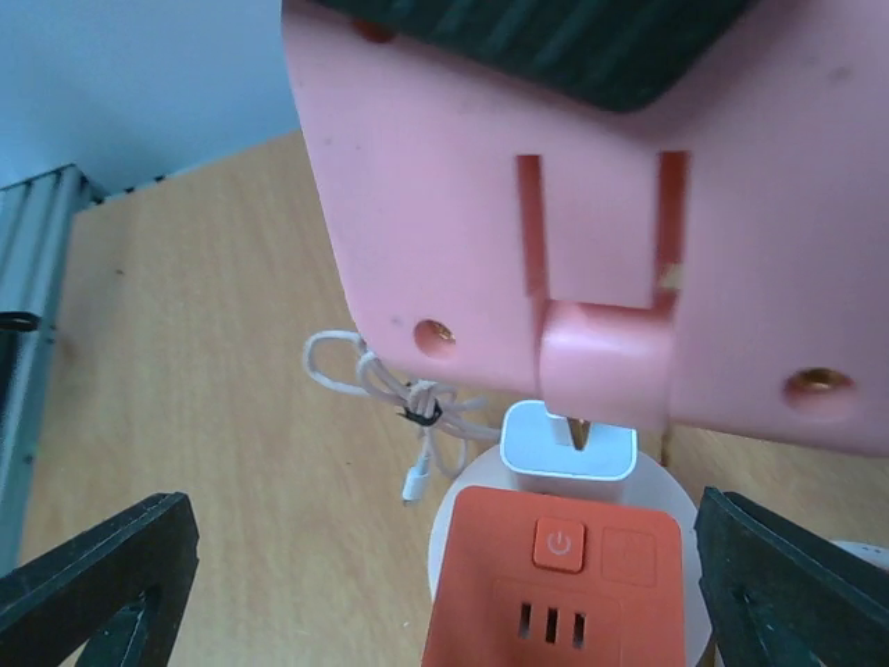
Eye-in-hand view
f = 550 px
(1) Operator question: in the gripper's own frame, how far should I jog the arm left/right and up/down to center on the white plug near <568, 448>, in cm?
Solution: Right: 3.9 cm; down: 3.7 cm.
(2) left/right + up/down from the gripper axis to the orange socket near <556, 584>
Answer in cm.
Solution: Right: 2.8 cm; down: 4.3 cm.
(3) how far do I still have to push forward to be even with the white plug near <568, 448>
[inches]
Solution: 2.7 in.
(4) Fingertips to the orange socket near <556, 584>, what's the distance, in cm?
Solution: 5.5 cm.
